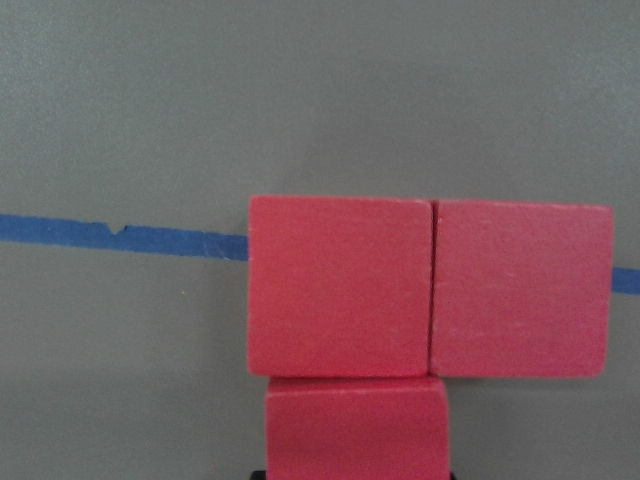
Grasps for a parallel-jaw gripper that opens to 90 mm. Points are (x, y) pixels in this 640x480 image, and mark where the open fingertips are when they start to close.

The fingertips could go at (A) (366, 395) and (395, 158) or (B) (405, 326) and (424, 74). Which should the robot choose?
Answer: A

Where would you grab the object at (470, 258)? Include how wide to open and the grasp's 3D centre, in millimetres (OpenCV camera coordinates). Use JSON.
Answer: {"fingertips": [[400, 163], [404, 394]], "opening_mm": 79, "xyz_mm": [28, 13, 160]}

